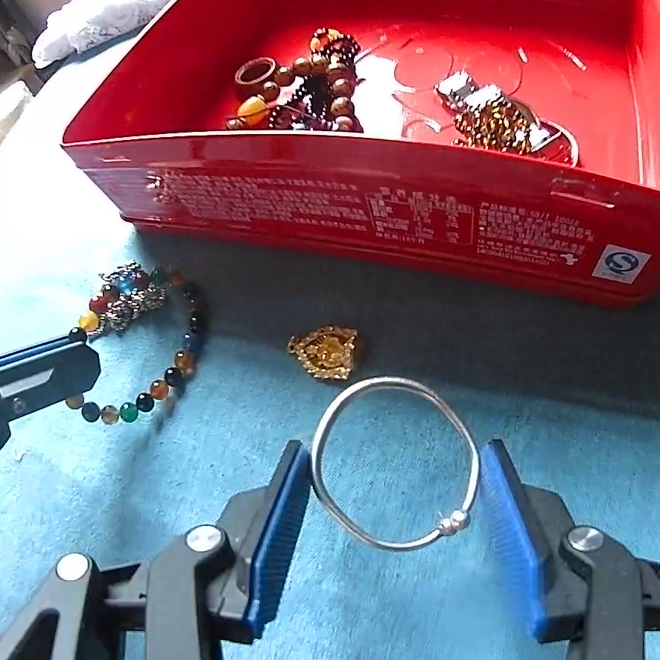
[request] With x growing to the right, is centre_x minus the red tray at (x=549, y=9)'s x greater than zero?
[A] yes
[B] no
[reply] [B] no
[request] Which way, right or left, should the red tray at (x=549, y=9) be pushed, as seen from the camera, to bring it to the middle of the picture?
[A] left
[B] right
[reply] [A] left
